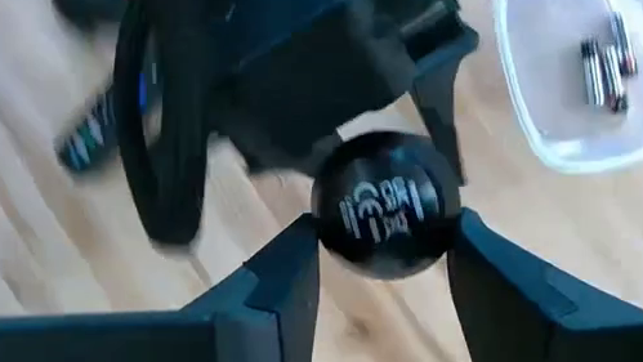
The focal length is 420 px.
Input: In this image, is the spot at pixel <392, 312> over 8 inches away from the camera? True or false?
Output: true
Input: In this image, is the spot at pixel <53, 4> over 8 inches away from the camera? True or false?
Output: true
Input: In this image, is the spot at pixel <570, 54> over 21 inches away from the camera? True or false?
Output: false
